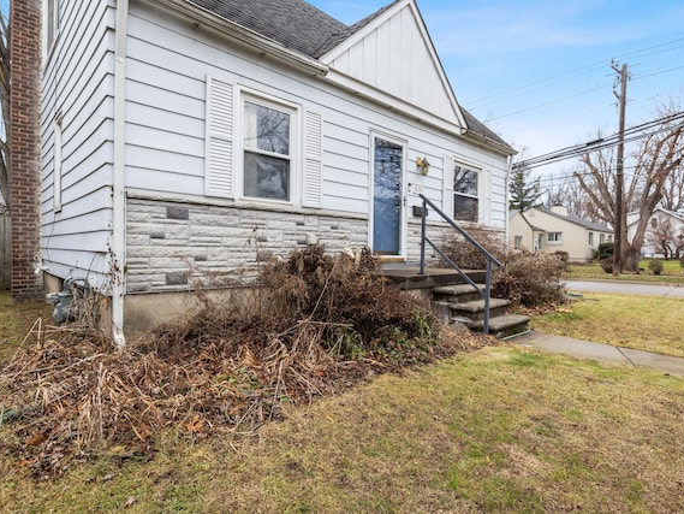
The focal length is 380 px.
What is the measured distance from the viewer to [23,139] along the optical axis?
653 centimetres

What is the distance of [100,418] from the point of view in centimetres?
218

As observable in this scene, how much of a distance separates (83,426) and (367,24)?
6.22 metres

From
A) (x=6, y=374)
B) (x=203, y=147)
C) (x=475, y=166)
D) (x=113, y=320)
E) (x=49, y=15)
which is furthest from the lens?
(x=475, y=166)

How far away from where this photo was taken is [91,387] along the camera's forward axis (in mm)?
2555

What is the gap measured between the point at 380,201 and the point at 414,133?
1.45m

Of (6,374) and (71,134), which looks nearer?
(6,374)

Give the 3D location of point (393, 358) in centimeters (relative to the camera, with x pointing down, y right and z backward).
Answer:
(98, 50, -372)

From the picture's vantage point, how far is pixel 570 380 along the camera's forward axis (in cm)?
332

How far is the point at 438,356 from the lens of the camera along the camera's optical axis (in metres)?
3.91

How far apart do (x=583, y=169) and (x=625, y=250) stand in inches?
256

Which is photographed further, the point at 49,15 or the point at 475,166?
the point at 475,166

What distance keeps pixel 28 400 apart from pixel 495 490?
2894 millimetres

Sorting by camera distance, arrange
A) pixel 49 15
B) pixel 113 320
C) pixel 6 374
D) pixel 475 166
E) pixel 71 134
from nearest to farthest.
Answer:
pixel 6 374
pixel 113 320
pixel 71 134
pixel 49 15
pixel 475 166

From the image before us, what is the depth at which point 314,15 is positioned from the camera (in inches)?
277

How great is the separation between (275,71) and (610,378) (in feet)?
15.9

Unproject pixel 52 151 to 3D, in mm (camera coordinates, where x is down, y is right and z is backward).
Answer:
(-1637, -4482, -5787)

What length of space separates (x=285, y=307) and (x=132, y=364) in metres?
1.40

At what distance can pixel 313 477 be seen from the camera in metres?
1.91

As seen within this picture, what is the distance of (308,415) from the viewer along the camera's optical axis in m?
2.57

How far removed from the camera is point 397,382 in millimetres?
3215

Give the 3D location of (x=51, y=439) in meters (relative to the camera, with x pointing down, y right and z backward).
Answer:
(1.03, -1.64, -2.11)

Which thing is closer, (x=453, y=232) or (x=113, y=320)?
(x=113, y=320)
